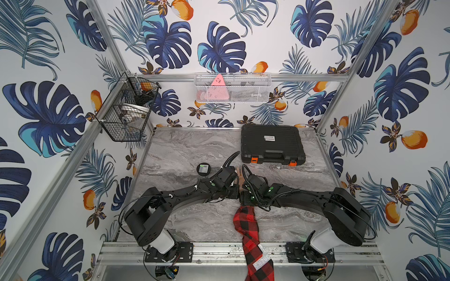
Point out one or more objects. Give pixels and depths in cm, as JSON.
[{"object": "black wire basket", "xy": [123, 116], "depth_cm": 85.2}, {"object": "pink triangular object", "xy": [218, 91], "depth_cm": 88.9}, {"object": "black plastic tool case", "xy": [278, 144], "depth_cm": 106.5}]
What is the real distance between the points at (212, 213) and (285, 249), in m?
0.366
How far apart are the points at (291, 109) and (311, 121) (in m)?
0.212
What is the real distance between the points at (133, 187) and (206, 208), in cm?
45.9
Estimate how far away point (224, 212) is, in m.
0.876
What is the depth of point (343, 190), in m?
0.486
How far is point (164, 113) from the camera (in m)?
1.192
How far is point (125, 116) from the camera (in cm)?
84.2
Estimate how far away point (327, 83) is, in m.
1.001
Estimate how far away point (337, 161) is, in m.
1.071
